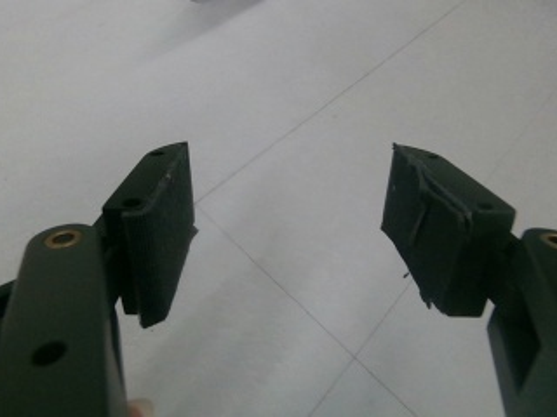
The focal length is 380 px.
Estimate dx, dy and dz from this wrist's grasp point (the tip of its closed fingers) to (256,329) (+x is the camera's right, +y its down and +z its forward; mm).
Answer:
(-9, 51, 38)

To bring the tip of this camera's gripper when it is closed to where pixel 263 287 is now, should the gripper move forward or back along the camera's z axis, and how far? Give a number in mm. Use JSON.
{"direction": "forward", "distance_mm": 47}

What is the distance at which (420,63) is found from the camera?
0.812 ft

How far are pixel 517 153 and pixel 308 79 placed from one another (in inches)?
5.01

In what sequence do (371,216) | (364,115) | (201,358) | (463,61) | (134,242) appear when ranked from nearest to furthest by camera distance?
(134,242), (201,358), (371,216), (364,115), (463,61)

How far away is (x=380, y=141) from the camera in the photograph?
0.207 meters

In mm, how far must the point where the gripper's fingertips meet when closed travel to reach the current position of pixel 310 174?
83

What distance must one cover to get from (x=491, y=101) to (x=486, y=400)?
6.97 inches

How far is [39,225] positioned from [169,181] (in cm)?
9.4

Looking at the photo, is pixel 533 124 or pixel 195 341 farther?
pixel 533 124

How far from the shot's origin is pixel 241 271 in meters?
0.157

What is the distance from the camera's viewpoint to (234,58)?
222 mm

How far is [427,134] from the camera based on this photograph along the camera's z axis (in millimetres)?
215

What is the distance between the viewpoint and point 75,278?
65 millimetres

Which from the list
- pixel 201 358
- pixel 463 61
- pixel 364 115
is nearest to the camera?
pixel 201 358

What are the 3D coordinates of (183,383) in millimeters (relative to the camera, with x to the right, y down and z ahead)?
(-34, 62, 132)

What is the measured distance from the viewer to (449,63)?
0.829 ft

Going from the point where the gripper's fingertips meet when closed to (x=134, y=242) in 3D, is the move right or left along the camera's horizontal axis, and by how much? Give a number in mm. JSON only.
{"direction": "left", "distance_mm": 31}

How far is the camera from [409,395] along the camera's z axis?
143mm

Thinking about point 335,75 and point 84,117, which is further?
point 335,75

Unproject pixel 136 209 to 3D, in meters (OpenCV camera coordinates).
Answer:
(-0.030, 0.000, 0.078)

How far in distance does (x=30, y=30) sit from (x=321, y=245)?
201mm

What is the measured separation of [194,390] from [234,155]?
0.106 meters

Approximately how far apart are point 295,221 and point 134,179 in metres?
0.094

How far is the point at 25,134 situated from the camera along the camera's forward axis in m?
0.172

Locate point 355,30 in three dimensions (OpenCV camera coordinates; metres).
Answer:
(0.052, -0.120, 0.254)

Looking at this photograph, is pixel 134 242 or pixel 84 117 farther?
pixel 84 117
